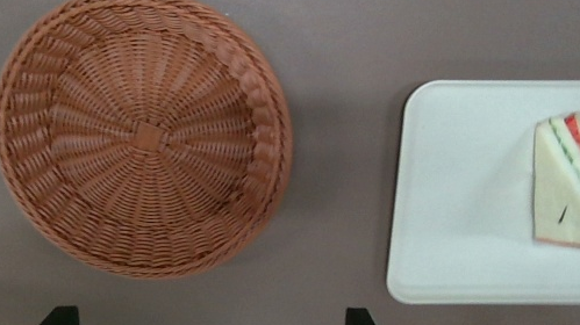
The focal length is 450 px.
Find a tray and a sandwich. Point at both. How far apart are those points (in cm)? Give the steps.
Tray: at (456, 199), depth ≈ 50.8 cm
Sandwich: at (575, 185), depth ≈ 47.2 cm
Difference in the image plane ≈ 11.2 cm
Depth difference = 50.8 - 47.2 = 3.6 cm
Total distance = √(difference in the image plane² + depth difference²) = √(11.2² + 3.6²) = 11.8 cm
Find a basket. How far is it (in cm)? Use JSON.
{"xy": [142, 129], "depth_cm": 47.7}
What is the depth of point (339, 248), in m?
0.529
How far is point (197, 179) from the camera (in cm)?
49.1
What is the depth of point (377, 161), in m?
0.497
